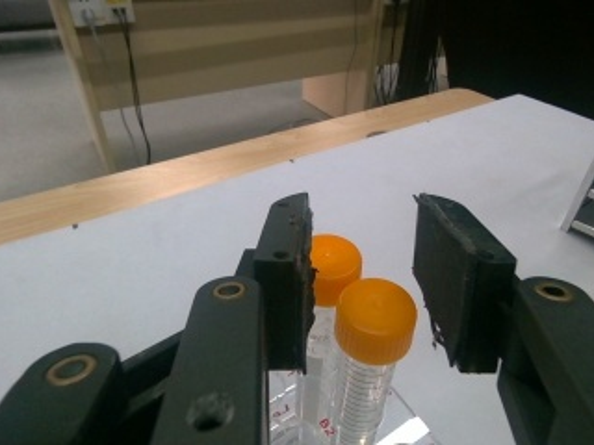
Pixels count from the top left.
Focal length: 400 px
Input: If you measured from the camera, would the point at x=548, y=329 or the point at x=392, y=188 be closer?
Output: That would be the point at x=548, y=329.
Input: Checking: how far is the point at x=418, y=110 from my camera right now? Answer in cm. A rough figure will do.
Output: It's 57 cm away.
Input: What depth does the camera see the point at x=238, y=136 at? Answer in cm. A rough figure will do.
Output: 201 cm from the camera.
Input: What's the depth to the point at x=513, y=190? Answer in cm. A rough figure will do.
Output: Maybe 37 cm.
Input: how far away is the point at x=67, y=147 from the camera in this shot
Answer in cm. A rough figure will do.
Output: Its depth is about 197 cm.
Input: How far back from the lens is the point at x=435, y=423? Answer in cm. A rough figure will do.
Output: 20 cm or so.
